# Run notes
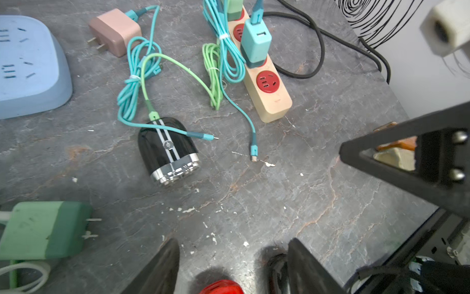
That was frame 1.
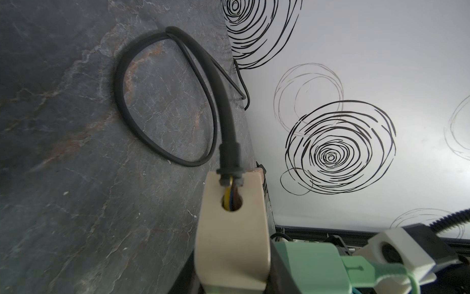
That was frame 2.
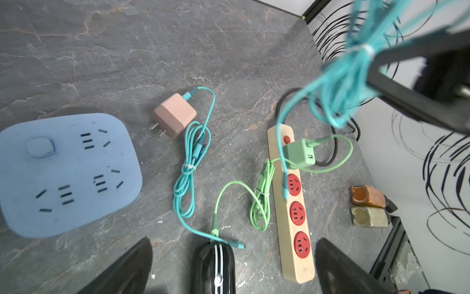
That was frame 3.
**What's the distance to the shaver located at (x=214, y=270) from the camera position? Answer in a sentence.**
The range from the camera to the shaver located at (x=214, y=270) is 196 mm.

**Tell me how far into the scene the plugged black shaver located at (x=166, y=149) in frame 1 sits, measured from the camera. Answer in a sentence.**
The image puts the plugged black shaver located at (x=166, y=149) in frame 1 at a depth of 182 mm.

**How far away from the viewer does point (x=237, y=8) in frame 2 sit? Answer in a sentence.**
Looking through the camera, point (x=237, y=8) in frame 2 is about 454 mm away.

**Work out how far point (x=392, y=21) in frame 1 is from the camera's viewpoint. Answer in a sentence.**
Point (x=392, y=21) in frame 1 appears at a camera distance of 439 mm.

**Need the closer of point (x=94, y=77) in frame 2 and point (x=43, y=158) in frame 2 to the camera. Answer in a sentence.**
Between point (x=43, y=158) in frame 2 and point (x=94, y=77) in frame 2, the nearer to the camera turns out to be point (x=43, y=158) in frame 2.

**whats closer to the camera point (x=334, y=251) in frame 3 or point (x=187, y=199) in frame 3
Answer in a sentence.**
Point (x=334, y=251) in frame 3 and point (x=187, y=199) in frame 3 differ in depth, and the closer of them is point (x=334, y=251) in frame 3.

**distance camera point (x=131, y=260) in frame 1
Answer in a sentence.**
The estimated depth of point (x=131, y=260) in frame 1 from the camera is 168 mm.

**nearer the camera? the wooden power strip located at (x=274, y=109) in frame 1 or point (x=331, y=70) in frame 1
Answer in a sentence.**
Between the wooden power strip located at (x=274, y=109) in frame 1 and point (x=331, y=70) in frame 1, the lens is nearest to the wooden power strip located at (x=274, y=109) in frame 1.

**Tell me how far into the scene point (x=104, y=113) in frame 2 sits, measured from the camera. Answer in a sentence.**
Looking through the camera, point (x=104, y=113) in frame 2 is about 142 mm away.

